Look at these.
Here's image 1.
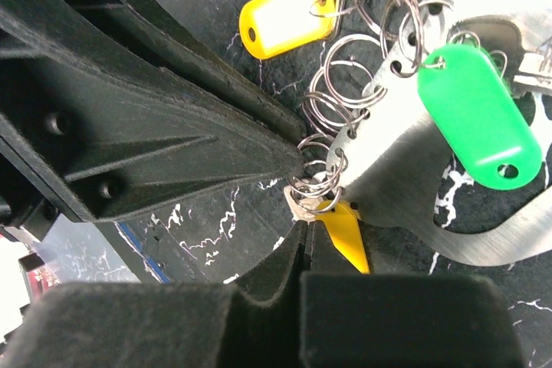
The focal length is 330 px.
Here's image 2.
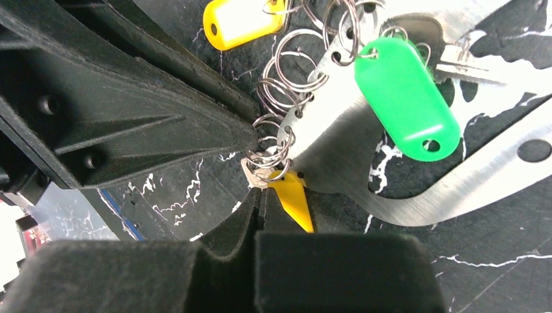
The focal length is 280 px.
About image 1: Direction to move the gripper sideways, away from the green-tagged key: left.
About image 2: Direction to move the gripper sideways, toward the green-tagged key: right.
